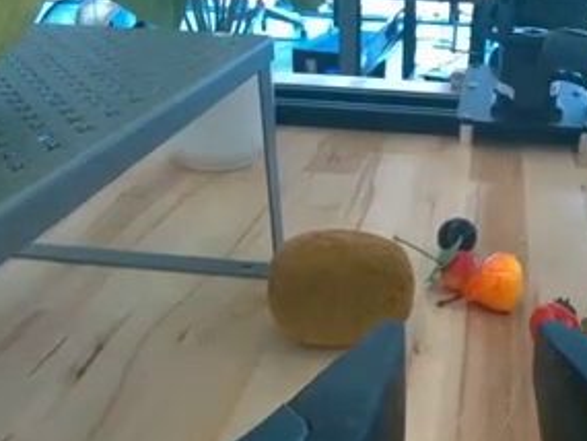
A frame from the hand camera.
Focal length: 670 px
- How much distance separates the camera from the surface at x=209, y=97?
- About 27.7 cm
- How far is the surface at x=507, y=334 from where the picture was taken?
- About 33.0 cm
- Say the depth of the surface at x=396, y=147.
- About 57.9 cm
